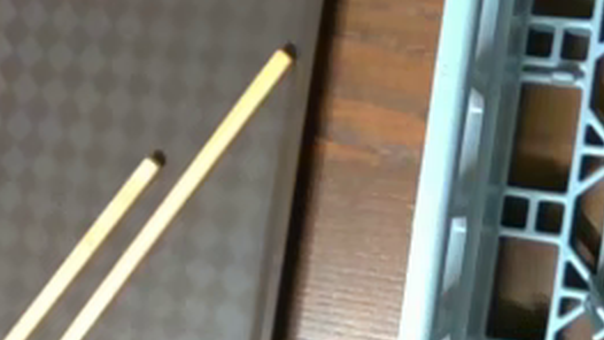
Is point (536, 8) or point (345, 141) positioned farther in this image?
point (345, 141)

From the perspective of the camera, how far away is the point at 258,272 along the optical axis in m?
0.336

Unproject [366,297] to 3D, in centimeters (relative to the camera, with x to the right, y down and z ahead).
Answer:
(2.9, 5.5, 32.0)

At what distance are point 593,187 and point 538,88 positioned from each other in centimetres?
4.5

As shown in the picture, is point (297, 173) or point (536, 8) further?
point (297, 173)

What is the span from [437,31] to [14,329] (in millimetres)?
249

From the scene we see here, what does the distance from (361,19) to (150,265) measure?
14.8cm

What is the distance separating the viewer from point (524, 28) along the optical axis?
11.07 inches

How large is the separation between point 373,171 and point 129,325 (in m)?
0.137

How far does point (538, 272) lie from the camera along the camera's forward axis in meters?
0.290

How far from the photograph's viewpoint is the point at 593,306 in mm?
267

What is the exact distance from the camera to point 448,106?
0.686ft

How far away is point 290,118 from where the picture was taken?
0.332 meters

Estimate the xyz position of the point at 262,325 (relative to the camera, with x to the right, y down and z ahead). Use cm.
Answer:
(-1.6, 6.9, 33.3)

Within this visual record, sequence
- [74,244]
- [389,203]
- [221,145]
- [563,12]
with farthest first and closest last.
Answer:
[74,244] > [221,145] > [389,203] > [563,12]

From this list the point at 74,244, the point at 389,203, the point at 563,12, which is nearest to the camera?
the point at 563,12

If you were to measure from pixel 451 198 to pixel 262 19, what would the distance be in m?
0.160

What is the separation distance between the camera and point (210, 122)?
347mm

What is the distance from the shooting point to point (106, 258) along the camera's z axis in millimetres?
363

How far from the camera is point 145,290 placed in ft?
1.167

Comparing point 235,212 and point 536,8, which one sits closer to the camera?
point 536,8

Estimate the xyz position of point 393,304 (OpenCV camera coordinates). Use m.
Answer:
(0.040, 0.058, 0.316)

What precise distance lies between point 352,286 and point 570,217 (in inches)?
3.90
